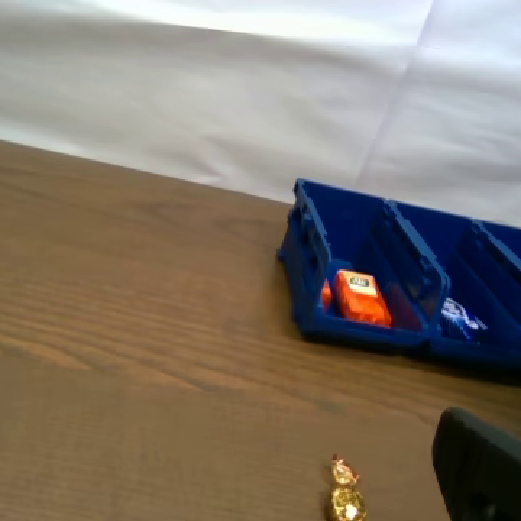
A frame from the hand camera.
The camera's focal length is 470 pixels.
### Give me the side offset to the orange box at pixel 361,303, measured from the fingertips. [cm]
right by 12.0 centimeters

### What's the remaining forward stroke to the orange box at pixel 361,303 (cm)?
27.8 centimeters

